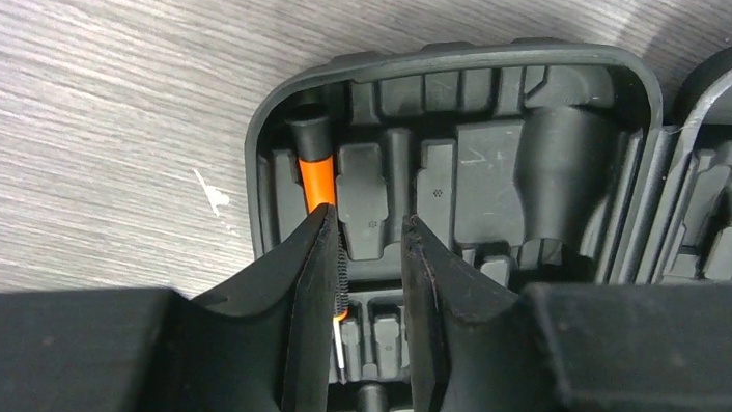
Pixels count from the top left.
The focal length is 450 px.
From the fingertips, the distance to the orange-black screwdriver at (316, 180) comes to 0.025 meters.
